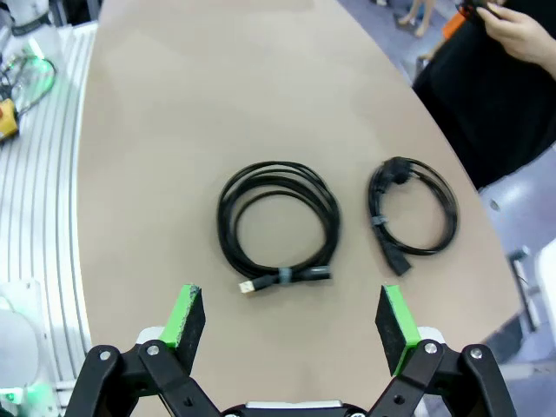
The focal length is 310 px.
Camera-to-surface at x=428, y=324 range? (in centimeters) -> 36.1 centimeters
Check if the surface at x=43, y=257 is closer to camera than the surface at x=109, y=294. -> Nope
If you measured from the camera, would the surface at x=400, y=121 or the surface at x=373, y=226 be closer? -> The surface at x=373, y=226
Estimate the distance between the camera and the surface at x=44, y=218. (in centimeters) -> 47.2 centimeters
